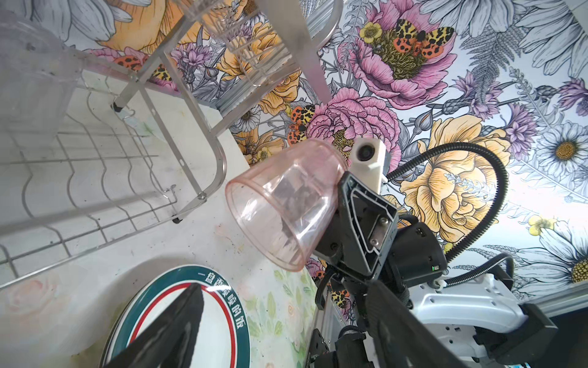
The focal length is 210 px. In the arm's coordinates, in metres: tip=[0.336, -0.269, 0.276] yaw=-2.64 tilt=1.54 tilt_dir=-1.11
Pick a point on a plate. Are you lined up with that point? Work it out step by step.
Plate: at (236, 313)
Spot straight below the gripper: below the picture
Error right in the picture ≈ 0.163 m
Error up in the picture ≈ 0.143 m
Picture right, in the arm's axes = (cos(yaw), sin(yaw)) = (cos(-2.64), sin(-2.64)) = (-0.877, -0.481)
Picture up, in the arm's axes = (-sin(yaw), cos(yaw)) = (0.481, -0.877)
Move = error right × picture right + error up × picture up = 0.163 × (-0.877, -0.481) + 0.143 × (0.481, -0.877) = (-0.074, -0.204) m
Goal = tip + move = (0.336, -0.269) + (-0.074, -0.204) = (0.262, -0.473) m
Distance to move = √((-0.074)² + (-0.204)²) = 0.217 m
Lined up (within 0.02 m)? 0.217 ≥ 0.02, so no
